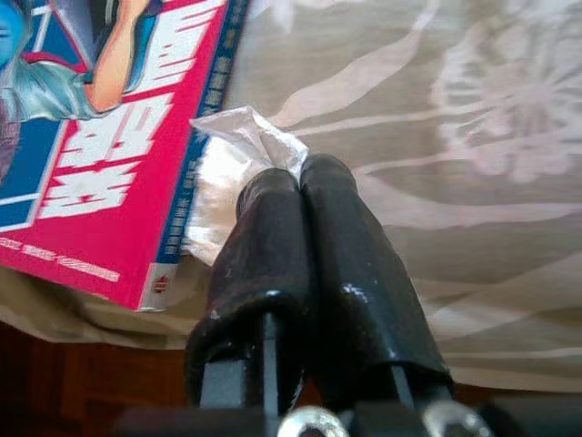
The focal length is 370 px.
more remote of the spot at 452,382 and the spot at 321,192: The spot at 321,192.
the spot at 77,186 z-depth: 12.5cm.
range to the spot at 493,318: 13.0cm.
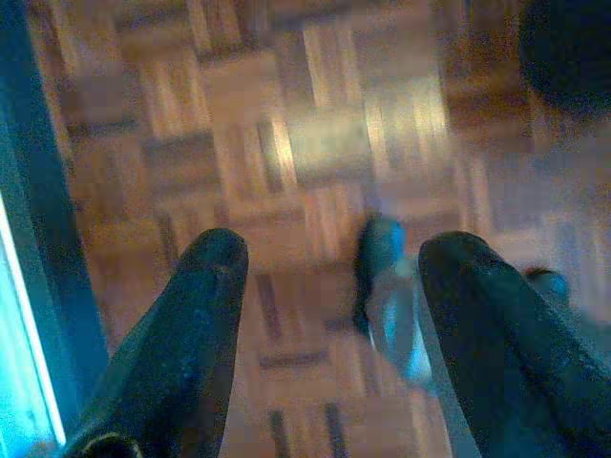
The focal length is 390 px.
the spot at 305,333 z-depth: 63.8cm.
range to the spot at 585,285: 62.2cm.
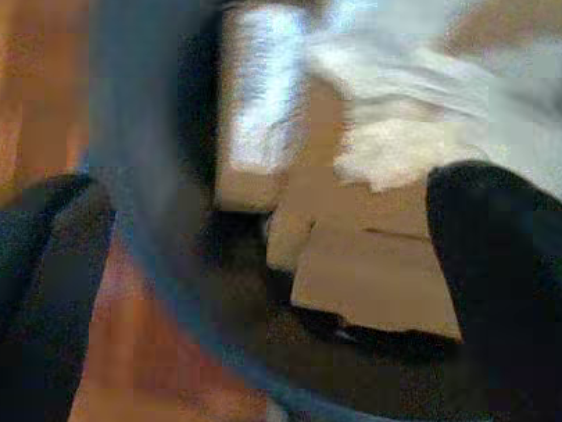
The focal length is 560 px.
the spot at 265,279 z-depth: 32.2cm.
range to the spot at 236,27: 32.1cm.
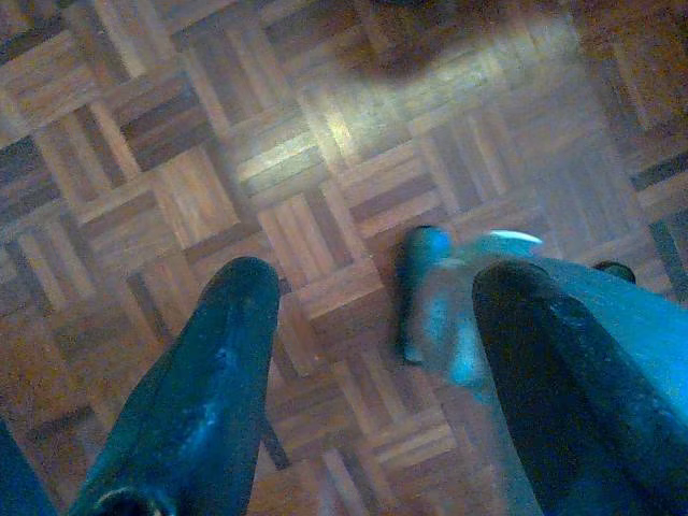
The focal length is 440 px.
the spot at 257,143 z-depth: 62.6cm.
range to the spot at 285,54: 60.4cm.
